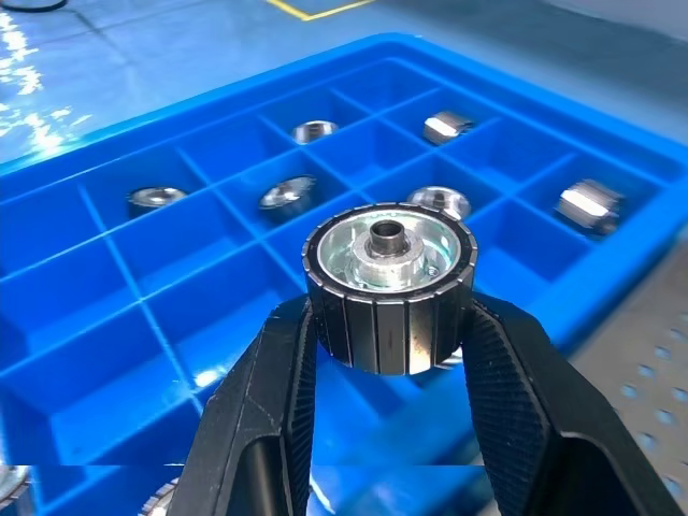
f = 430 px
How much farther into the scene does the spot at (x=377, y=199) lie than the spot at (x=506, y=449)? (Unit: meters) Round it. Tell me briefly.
Measured from the camera, the spot at (x=377, y=199) sits behind the spot at (x=506, y=449) by 0.16 m.
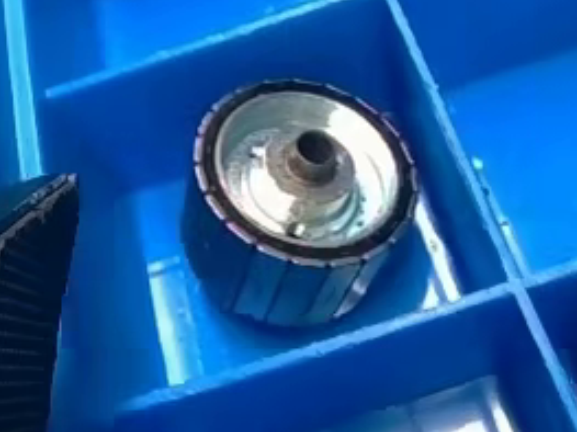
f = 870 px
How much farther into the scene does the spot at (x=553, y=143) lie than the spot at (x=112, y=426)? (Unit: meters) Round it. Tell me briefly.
Measured from the camera, the spot at (x=553, y=143) sits behind the spot at (x=112, y=426) by 0.04 m.
